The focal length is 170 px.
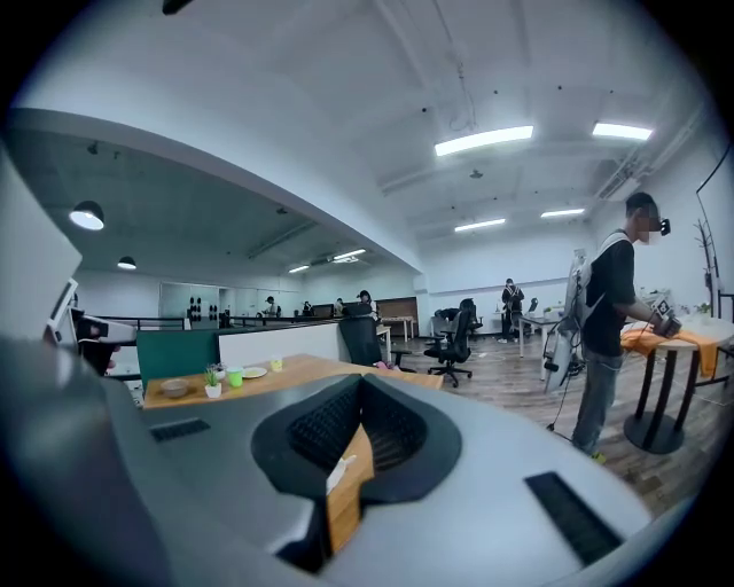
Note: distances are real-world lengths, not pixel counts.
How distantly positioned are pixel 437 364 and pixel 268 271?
19.452ft

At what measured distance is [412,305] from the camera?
5.083m

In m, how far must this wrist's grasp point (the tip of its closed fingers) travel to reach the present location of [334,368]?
0.912

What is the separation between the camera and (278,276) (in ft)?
18.898

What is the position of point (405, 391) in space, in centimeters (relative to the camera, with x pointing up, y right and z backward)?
(-5.3, 2.1, -8.1)

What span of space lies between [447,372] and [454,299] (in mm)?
2951

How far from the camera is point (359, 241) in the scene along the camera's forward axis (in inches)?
101.42

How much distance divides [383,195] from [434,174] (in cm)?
105.0

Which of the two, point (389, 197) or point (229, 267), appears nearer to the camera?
point (389, 197)

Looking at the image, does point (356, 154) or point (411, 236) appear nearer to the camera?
point (356, 154)

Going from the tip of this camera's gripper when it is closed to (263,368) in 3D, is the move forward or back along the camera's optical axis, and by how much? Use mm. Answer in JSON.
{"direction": "forward", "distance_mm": 731}

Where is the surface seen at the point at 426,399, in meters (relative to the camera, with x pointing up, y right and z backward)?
(-0.052, 0.028, -0.071)

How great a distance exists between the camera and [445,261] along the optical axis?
4698 mm

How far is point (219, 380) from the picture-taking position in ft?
2.019

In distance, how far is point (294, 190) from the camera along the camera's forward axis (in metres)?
1.384

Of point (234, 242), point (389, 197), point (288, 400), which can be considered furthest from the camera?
point (234, 242)

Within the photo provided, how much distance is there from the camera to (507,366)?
215.5 centimetres

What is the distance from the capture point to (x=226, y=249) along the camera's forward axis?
15.930 ft

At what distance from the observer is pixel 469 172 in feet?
8.481

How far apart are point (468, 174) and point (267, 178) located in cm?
339.3

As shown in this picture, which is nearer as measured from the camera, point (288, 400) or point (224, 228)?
point (288, 400)

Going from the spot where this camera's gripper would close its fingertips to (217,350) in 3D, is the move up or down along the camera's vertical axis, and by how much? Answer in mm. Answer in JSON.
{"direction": "down", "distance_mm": 284}

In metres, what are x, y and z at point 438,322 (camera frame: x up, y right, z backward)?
(-0.933, 2.062, -4.607)

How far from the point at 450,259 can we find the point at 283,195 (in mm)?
4551

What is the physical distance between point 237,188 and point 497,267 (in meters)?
6.378

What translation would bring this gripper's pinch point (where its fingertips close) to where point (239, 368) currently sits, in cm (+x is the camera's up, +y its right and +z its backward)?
(-30.4, -56.5, -53.1)

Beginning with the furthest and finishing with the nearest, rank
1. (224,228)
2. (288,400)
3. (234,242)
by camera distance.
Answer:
(234,242)
(224,228)
(288,400)
